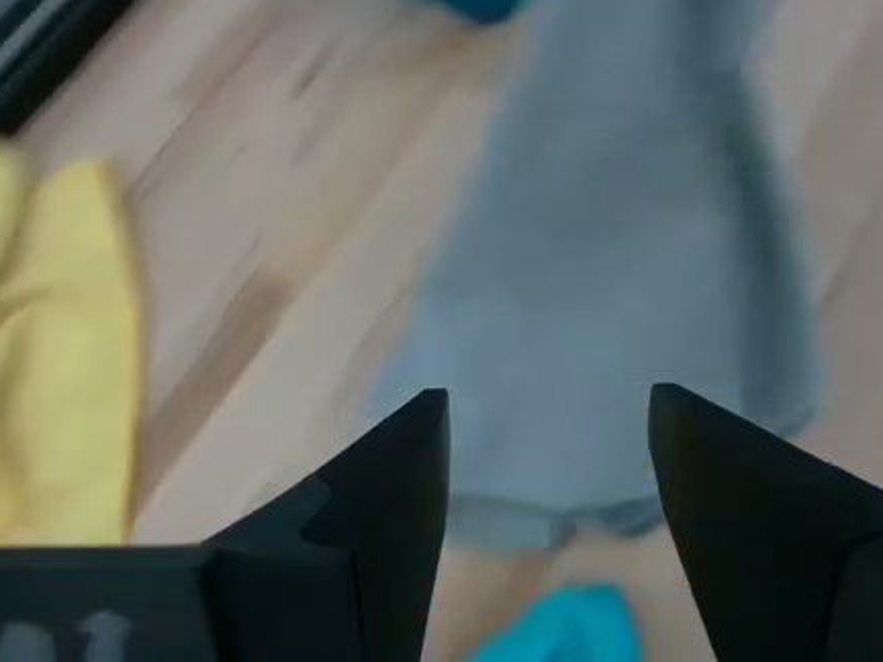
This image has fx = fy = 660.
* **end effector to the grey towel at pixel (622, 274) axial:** 20.3 cm
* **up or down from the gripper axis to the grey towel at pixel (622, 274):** down
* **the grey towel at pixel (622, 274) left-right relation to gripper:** right
